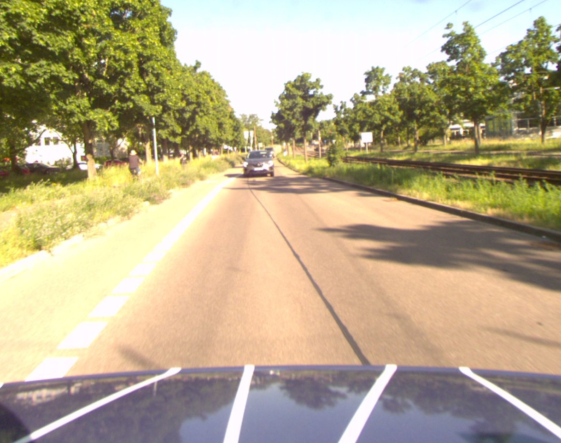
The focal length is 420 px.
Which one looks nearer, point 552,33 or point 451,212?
point 451,212

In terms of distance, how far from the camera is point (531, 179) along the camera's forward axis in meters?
18.4

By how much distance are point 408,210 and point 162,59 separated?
16.0 metres

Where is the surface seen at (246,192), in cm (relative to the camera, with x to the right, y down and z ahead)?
(-141, -119, 1668)

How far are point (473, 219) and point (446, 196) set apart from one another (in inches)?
119

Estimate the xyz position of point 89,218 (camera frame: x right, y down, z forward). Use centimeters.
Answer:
(-424, -7, 906)

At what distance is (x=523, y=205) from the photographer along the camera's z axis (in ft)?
27.7

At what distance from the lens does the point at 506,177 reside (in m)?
18.5

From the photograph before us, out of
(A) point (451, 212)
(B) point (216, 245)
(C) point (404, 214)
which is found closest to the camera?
(B) point (216, 245)

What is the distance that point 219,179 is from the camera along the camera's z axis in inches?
971

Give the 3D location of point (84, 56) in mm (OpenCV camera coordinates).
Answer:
(-6769, -5617, 13254)

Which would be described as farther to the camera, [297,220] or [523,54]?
[523,54]

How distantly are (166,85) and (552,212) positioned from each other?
56.7ft

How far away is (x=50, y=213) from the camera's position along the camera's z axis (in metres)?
8.58

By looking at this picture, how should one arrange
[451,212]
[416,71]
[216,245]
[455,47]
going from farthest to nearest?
[416,71] → [455,47] → [451,212] → [216,245]

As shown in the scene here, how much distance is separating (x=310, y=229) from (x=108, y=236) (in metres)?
4.29

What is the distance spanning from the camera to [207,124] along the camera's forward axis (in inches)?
1633

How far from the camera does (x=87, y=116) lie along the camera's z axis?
19.2 m

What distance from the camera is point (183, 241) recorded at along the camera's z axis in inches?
321

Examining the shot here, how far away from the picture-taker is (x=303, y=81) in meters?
31.9

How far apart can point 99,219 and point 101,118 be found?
11.2 meters

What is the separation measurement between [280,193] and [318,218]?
234 inches

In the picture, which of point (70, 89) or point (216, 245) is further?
point (70, 89)
